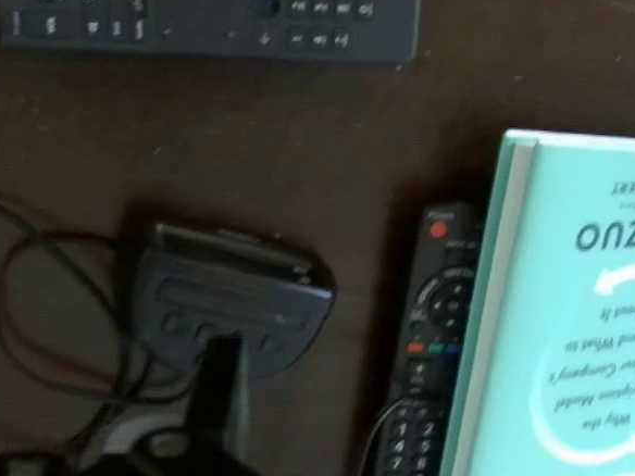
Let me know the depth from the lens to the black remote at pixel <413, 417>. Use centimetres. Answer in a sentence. The camera sees the black remote at pixel <413, 417> at a depth of 41.3 centimeters.
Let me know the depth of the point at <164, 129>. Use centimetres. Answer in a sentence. The camera sees the point at <164, 129> at a depth of 36.0 centimeters.
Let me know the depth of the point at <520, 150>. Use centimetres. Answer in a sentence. The camera sees the point at <520, 150> at a depth of 35.2 centimeters.
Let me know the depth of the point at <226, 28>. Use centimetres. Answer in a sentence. The camera sees the point at <226, 28> at a depth of 33.2 centimeters.
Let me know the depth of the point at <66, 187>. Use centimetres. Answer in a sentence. The camera sees the point at <66, 187> at a depth of 35.7 centimeters.
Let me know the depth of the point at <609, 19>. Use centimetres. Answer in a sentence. The camera sees the point at <609, 19> at a depth of 39.8 centimeters.
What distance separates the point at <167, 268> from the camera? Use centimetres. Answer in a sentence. The point at <167, 268> appears at a camera distance of 35.0 centimeters.
